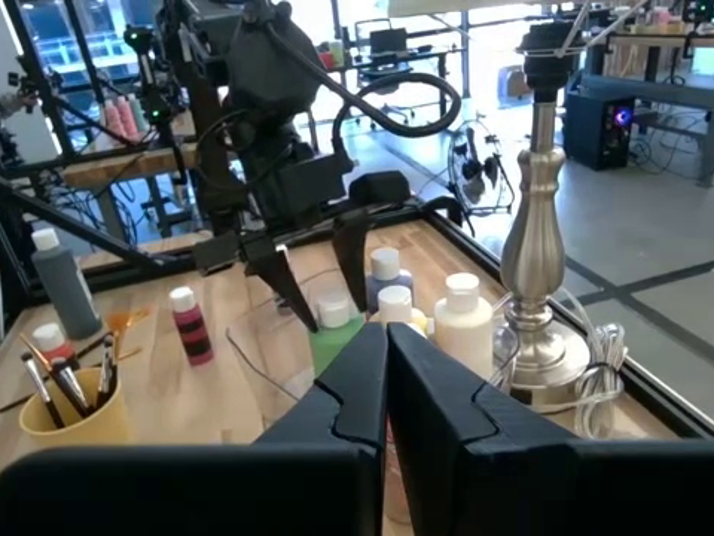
**Which one is more in the foreground, point (586, 270) or point (214, 439)?**
point (214, 439)

**Does point (497, 328) sit beyond the 400 millimeters mark from the camera? (yes/no)**
yes

**How distant is point (369, 298) from point (497, 328), in mm? Just the number.**
163

**Identify whichever of point (460, 194) and point (525, 235) lies farther from the camera.**
point (460, 194)

**Judging from the image, how far is point (586, 270) from point (214, 439), in mm? Just the number.**
2139

**Point (391, 48) or point (369, 298): which one is farther away from the camera?**
point (391, 48)

